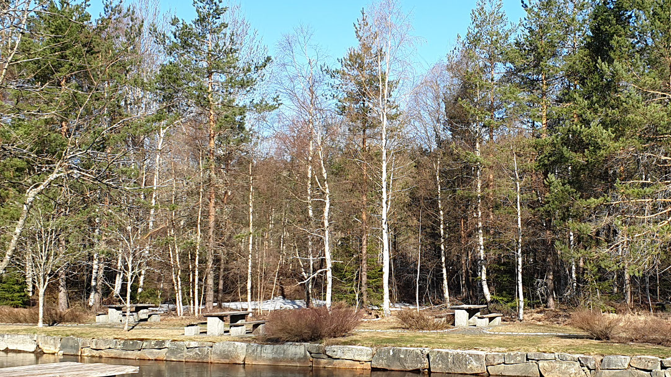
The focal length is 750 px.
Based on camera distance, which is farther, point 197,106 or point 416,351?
point 197,106

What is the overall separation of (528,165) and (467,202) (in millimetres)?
7696

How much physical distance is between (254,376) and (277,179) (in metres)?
20.5

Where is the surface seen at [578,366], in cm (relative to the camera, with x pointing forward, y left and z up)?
(1663, -560, -411)

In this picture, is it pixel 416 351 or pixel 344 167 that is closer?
pixel 416 351

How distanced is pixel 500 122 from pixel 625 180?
608 cm

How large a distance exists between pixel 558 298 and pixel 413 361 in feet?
53.3

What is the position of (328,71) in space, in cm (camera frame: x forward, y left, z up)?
(3087, 20, 473)

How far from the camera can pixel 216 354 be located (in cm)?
2129

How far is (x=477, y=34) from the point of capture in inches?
1240

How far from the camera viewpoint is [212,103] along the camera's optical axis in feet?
103

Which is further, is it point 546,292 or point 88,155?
point 546,292

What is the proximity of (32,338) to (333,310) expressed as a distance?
9.47 metres

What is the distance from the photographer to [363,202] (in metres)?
31.9

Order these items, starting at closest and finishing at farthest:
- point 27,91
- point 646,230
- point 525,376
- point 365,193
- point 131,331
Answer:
point 27,91
point 525,376
point 646,230
point 131,331
point 365,193

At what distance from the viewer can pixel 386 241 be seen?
26778mm

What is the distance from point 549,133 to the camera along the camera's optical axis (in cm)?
3029

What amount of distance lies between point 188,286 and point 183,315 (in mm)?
7771

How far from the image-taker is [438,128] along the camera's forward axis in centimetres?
4040

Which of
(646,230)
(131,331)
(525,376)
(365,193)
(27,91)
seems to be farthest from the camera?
(365,193)

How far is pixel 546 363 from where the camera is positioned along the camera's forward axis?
670 inches

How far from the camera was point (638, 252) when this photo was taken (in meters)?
21.3

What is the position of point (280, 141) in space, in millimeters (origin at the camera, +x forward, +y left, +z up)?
(38962, 2719, 2382)
